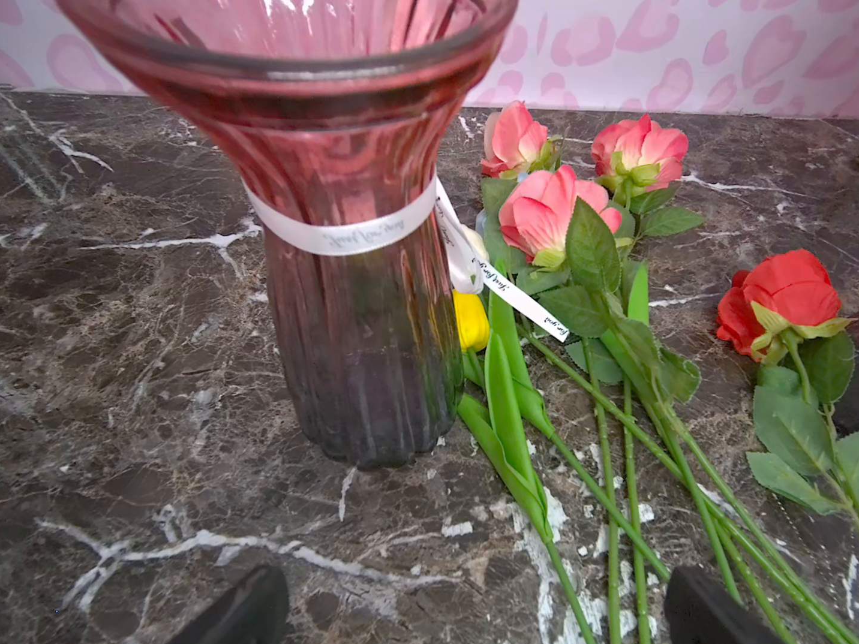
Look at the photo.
fingertips to the banded vase at (347, 281), full move in tool frame pls
Answer in a sentence.

Head 42 mm to the left, 49 mm up and 67 mm forward.

